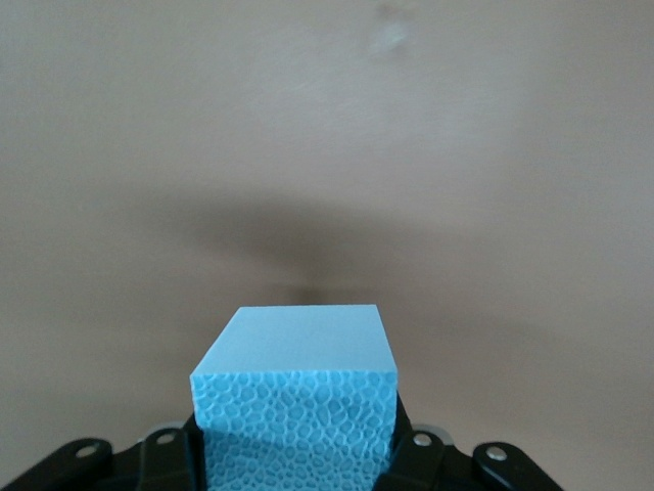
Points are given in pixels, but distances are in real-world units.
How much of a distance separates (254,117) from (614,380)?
308 millimetres

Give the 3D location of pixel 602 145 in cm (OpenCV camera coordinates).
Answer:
(16.8, -6.4, 24.2)

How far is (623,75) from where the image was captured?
23.2cm

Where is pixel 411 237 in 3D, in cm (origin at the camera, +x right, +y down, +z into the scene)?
(5.2, -0.8, 25.6)

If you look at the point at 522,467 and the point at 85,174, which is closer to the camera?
the point at 522,467

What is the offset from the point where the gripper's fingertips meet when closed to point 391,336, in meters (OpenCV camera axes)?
(0.053, -0.003, 0.109)

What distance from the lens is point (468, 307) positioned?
10.56 inches

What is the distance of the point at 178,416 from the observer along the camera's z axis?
0.946 ft

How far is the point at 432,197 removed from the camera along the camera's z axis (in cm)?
24.9

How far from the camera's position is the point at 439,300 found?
26.7cm

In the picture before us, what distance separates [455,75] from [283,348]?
0.19m

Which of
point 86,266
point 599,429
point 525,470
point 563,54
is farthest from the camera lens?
point 599,429

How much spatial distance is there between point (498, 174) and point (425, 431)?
181 mm

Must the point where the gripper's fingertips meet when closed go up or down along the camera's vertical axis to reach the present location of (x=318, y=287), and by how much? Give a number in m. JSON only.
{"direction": "up", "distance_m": 0.037}

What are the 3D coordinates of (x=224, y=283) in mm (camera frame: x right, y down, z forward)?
(-70, 22, 263)

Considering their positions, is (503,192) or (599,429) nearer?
(503,192)

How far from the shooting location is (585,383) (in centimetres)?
28.4

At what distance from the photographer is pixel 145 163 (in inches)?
9.56

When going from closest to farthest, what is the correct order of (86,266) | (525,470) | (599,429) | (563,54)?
(525,470) → (563,54) → (86,266) → (599,429)

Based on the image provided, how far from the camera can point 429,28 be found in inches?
8.84

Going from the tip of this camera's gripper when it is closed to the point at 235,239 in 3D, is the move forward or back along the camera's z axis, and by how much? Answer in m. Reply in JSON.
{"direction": "forward", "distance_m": 0.091}

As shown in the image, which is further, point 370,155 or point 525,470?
point 370,155

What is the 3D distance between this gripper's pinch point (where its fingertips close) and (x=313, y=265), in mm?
109

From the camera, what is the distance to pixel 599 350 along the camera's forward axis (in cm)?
27.7

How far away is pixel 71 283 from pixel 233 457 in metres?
0.21

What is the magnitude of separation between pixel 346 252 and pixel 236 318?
11.2cm

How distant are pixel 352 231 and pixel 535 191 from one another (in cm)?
11.9
